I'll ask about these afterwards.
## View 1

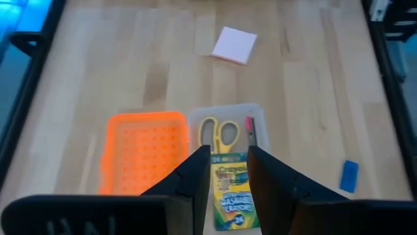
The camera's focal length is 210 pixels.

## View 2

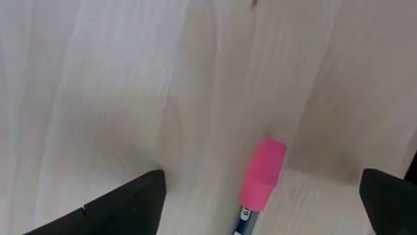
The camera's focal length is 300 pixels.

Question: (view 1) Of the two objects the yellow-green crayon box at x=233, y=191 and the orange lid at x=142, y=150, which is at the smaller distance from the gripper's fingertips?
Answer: yellow-green crayon box

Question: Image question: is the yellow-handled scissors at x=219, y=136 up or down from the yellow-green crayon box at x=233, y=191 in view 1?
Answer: up

